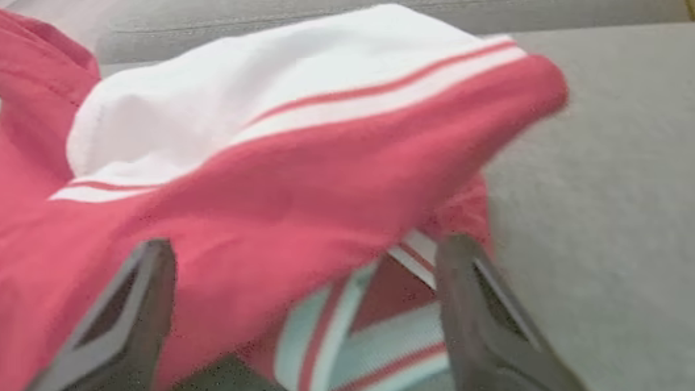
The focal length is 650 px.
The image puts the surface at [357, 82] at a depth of 19.1 centimetres.
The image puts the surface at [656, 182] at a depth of 23.7 centimetres.
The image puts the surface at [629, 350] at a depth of 18.1 centimetres.
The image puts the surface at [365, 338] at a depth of 19.4 centimetres.
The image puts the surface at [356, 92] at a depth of 18.7 centimetres.
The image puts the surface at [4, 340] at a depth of 16.2 centimetres.
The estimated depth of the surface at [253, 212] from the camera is 17.0 centimetres.
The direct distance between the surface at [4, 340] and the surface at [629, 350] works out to 16.7 centimetres.
